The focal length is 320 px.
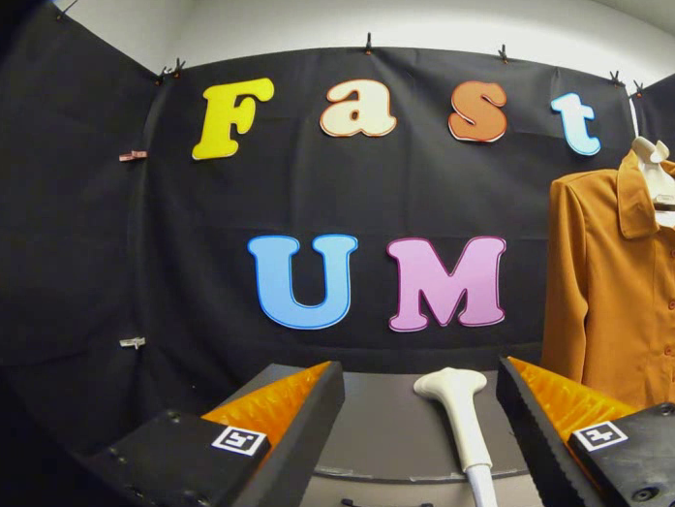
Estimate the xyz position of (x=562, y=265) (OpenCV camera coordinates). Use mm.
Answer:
(305, 24, 358)

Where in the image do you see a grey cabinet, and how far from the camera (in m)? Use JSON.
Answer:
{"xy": [384, 431], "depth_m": 0.387}

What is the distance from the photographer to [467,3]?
33.91 inches

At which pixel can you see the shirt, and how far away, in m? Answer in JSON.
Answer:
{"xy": [636, 286], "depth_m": 0.308}

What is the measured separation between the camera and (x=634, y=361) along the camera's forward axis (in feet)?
0.987

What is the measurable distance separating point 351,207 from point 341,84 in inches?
18.65

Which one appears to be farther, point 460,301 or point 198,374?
point 198,374

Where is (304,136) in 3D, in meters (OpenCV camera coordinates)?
(-0.119, -0.407, 0.922)

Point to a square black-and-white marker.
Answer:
[239,440]

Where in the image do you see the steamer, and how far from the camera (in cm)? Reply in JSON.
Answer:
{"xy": [460, 412], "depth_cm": 33.1}

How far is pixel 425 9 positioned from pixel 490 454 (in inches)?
61.33

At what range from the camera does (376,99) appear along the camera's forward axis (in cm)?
89.0

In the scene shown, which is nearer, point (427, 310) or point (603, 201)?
point (603, 201)

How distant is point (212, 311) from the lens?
3.303 ft

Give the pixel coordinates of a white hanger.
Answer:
(659,170)

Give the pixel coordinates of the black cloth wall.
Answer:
(84, 257)

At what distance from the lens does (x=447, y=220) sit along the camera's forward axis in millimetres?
870

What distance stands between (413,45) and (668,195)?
1.019 meters

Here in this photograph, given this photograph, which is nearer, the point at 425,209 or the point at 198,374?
the point at 425,209

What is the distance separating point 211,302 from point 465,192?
0.906 metres

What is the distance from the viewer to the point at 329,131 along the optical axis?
2.995ft

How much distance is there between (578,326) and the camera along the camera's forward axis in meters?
0.328

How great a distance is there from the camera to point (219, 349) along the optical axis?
1019mm
